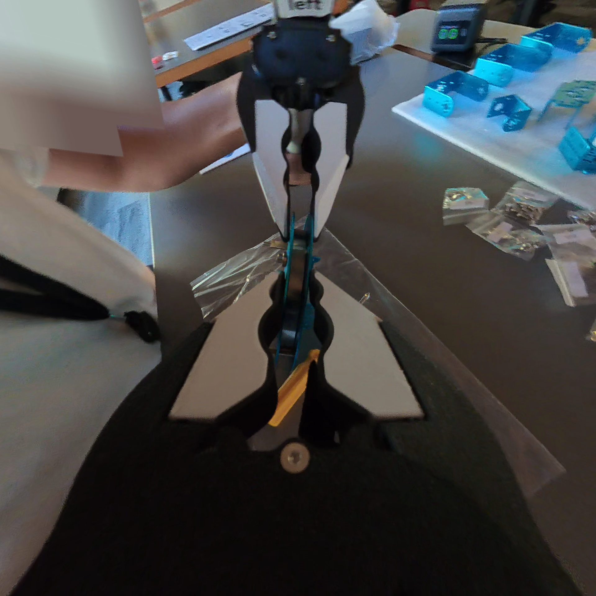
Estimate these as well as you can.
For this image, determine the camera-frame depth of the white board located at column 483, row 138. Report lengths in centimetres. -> About 32.2 cm.
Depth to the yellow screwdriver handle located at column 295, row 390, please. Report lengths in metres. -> About 0.201 m.
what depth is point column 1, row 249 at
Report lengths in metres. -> About 0.156 m.
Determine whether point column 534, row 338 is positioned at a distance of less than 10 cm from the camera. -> No.
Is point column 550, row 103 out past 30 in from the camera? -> No.
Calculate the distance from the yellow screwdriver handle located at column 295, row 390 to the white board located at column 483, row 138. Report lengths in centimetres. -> About 38.9 cm.
